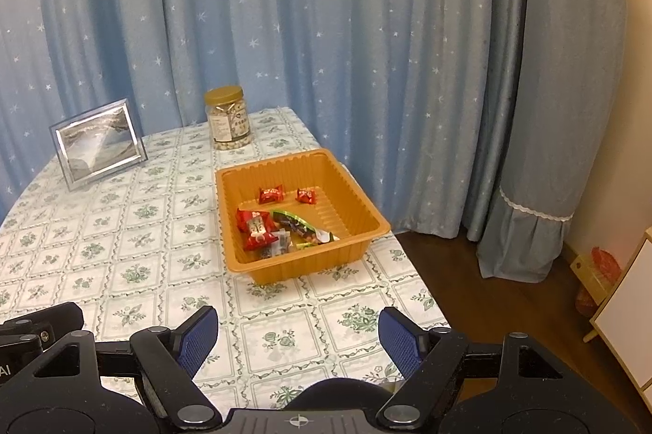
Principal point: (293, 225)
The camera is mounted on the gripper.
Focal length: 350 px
Find the red candy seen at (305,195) in the camera frame (x right, y down, z forward) and report its coordinates in inches.
Answer:
(0.5, -2.4, 24.3)
Taking the camera as the origin, where is the gold lid? Express it as x, y, z in inches along x right, y down, z forward.
Answer:
(-6.7, -12.3, 30.2)
